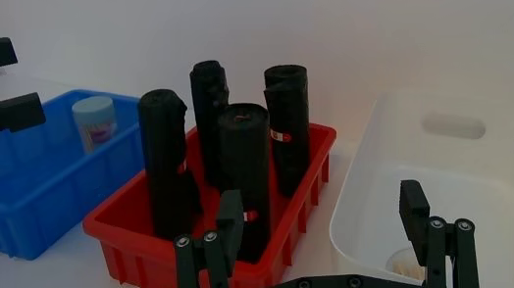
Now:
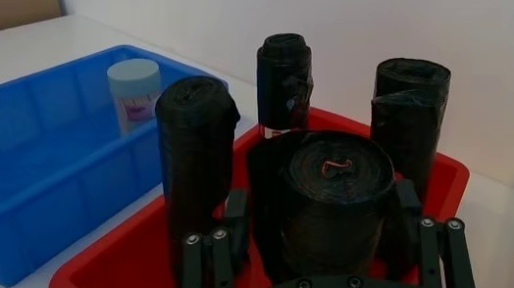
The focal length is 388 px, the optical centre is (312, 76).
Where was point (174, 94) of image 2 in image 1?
[147, 100]
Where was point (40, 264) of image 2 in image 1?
[51, 243]
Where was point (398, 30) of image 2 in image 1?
[286, 50]
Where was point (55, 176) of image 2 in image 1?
[58, 177]
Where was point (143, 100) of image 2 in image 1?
[104, 125]
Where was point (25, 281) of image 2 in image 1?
[43, 255]
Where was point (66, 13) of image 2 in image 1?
out of view
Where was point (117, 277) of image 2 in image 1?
[118, 225]
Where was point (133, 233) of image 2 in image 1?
[125, 197]
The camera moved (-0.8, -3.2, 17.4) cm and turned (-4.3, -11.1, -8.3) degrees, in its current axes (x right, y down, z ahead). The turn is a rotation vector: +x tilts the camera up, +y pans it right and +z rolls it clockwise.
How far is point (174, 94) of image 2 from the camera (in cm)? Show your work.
In image 1: (147, 100)
Lens distortion: small
Corrected for the turn = (147, 100) rotated by (4.3, 11.1, 8.3) degrees = (230, 53)
Shift in x = 230 - 174 = 56 px
Pixels from centre = 230 - 312 = -82 px
Depth = (focal length * move right - pixels from centre * move ahead) / shift = (388 * (-0.8) - (-82) * 17.4) / 56 = (-310.4 - (-1426.8)) / 56 = 1116.4 / 56 = 19.9 cm
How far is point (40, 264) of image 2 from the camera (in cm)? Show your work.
In image 1: (51, 243)
Lens distortion: small
Corrected for the turn = (51, 243) rotated by (4.3, 11.1, 8.3) degrees = (137, 165)
Shift in y = 165 - 264 = -99 px
Pixels from centre = 165 - 76 = 89 px
Depth = (focal length * move down - pixels from centre * move ahead) / shift = (388 * (-3.2) - 89 * 17.4) / (-99) = (-1241.6 - 1548.6) / (-99) = -2790.2 / (-99) = 28.2 cm
